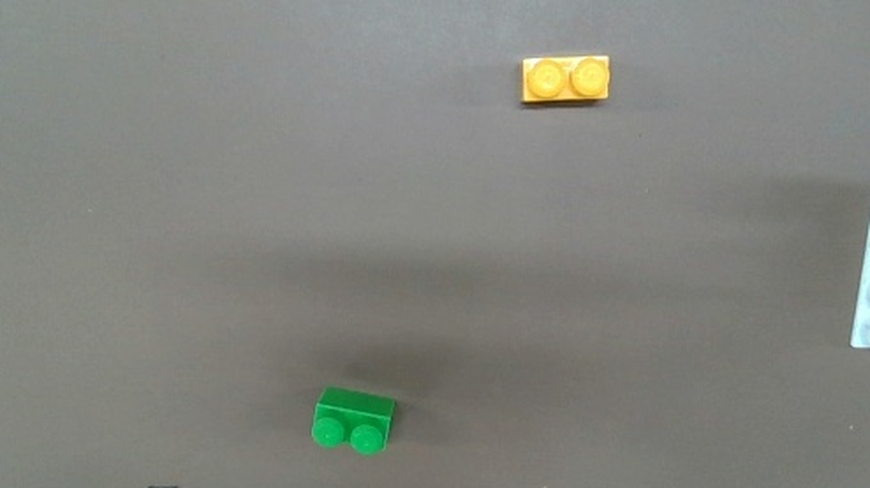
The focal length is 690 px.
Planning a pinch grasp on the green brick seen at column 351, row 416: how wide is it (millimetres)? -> 41
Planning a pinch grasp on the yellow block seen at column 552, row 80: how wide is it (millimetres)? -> 32
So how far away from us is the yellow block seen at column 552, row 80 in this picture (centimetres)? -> 49.0
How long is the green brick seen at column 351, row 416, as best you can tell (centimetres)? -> 6.2
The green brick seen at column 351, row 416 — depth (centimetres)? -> 56.0
